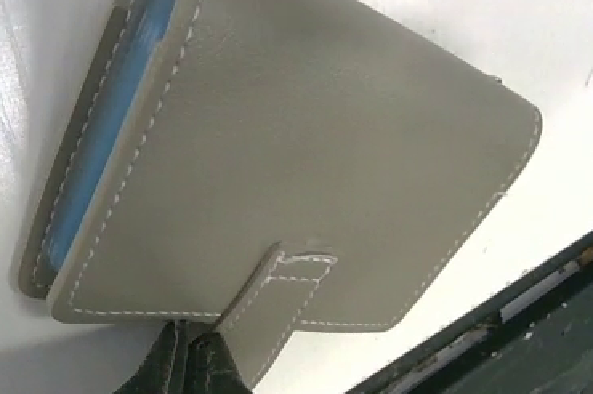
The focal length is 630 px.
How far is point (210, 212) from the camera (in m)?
0.117
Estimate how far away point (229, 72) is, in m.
0.100
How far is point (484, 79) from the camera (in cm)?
13.8
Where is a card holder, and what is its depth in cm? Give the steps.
Pixel: (274, 148)
Edges: (182, 317), (362, 3)
Size in the image = √((362 - 182)² + (317 - 3)²) = 362 px
Actual size ≈ 7.0 cm
Depth = focal length · actual size / size in the image = 630 · 7.0 / 362 = 12.2 cm
